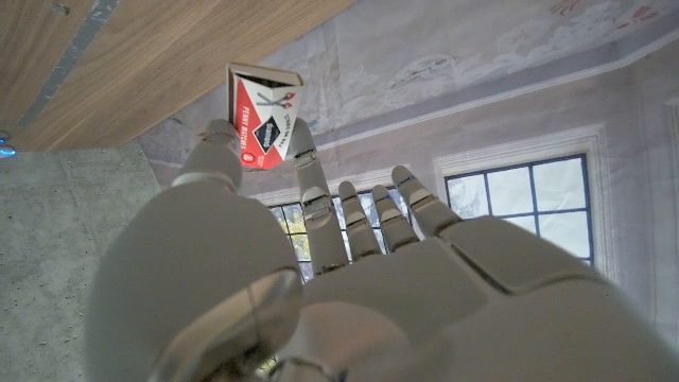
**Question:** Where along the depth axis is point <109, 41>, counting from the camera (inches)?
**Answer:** ~13.4 in

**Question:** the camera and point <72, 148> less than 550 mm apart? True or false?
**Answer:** false

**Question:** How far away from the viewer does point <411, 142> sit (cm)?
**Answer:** ~39.7 cm

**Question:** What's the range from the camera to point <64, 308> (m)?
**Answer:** ~0.665 m

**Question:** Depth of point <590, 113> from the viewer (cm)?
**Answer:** ~30.2 cm

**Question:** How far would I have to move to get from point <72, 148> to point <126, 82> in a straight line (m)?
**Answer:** ~0.460 m

